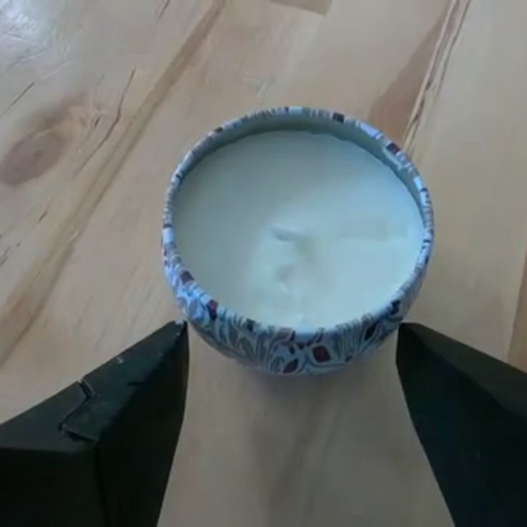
Alignment to the tealight cup at (299, 233), two components please: lateral and vertical.
right by 0.2 cm and up by 2.5 cm
Determine the axial distance between the fingertips and the tealight cup at (299, 233).
roughly 1.1 cm
